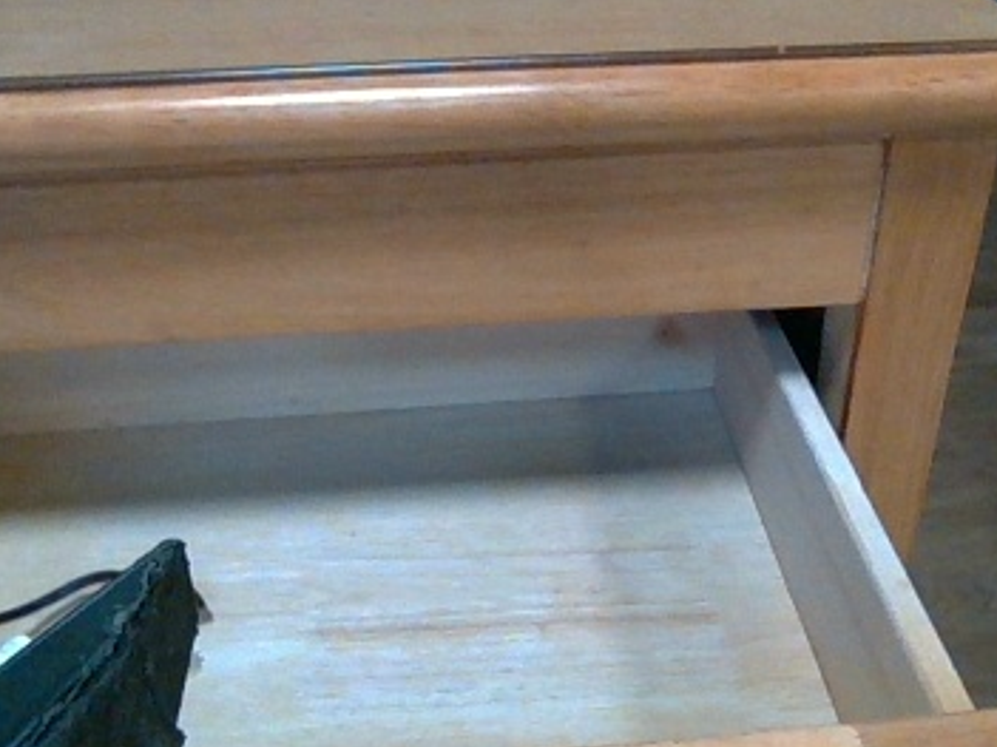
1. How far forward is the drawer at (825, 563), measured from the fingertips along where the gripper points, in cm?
Around 20.8cm forward.
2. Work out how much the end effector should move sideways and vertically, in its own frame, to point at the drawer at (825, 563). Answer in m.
You'd move 0.084m right and 0.189m down.
